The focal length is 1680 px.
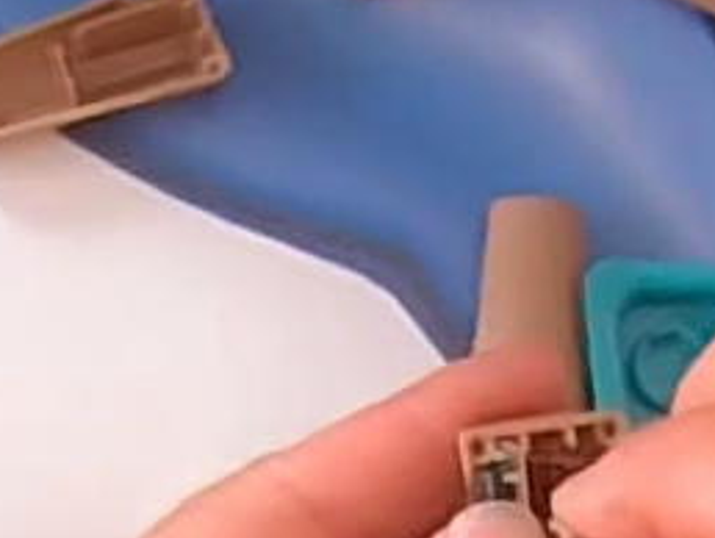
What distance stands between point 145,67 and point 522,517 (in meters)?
0.101

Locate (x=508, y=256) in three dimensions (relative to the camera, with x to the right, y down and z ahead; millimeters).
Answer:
(24, -2, 275)

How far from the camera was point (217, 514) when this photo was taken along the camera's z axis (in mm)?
218

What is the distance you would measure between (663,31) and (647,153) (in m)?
0.021

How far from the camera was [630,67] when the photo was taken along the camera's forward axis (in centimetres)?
28.9

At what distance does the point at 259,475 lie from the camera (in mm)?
222

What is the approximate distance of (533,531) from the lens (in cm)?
21.4

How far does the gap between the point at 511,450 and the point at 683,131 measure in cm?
9.1

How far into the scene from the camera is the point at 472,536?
214 millimetres

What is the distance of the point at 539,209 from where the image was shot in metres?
0.277

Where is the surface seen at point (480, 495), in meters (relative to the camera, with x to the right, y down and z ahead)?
(0.016, 0.029, 0.217)

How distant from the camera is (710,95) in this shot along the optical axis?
289mm

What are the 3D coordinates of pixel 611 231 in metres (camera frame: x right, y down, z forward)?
(0.042, -0.006, 0.286)

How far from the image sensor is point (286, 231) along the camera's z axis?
27.9cm

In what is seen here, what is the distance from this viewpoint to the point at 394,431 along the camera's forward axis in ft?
0.731
